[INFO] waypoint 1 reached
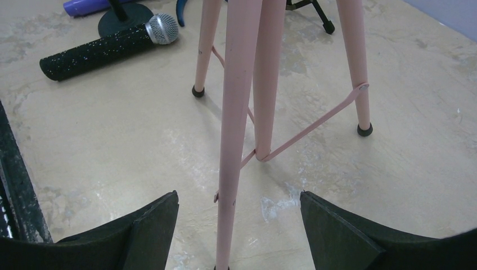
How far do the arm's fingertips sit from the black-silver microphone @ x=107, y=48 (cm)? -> ~39.6 centimetres
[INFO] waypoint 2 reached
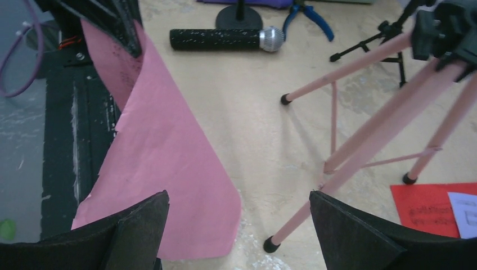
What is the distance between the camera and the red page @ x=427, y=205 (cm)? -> ~40.4 centimetres
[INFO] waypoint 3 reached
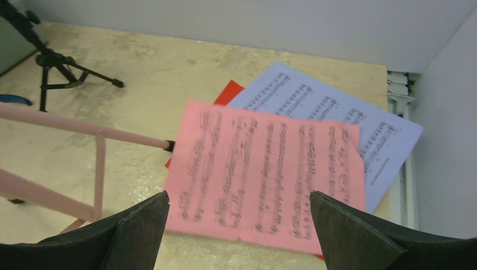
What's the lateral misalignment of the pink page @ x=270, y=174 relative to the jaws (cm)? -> Right 4.8 centimetres
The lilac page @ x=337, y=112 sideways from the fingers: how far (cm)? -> Right 17.5 centimetres
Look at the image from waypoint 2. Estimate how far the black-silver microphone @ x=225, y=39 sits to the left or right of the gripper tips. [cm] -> Left 2.8 centimetres
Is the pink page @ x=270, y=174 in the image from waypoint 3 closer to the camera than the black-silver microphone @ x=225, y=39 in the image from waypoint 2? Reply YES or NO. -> YES
